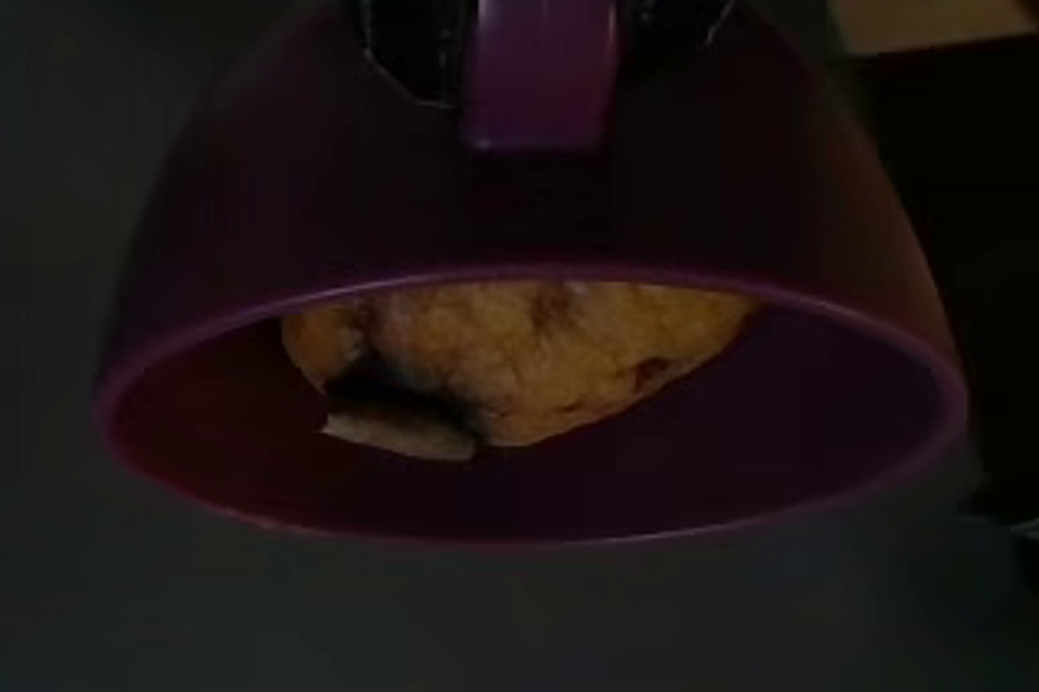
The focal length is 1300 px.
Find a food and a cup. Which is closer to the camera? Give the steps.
Food: at (431, 372), depth: about 16.4 cm
Cup: at (722, 175), depth: about 10.4 cm
Compare the depths: 10.4 < 16.4
Answer: cup
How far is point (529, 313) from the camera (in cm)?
15.6
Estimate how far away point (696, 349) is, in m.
0.162
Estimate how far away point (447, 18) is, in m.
0.091
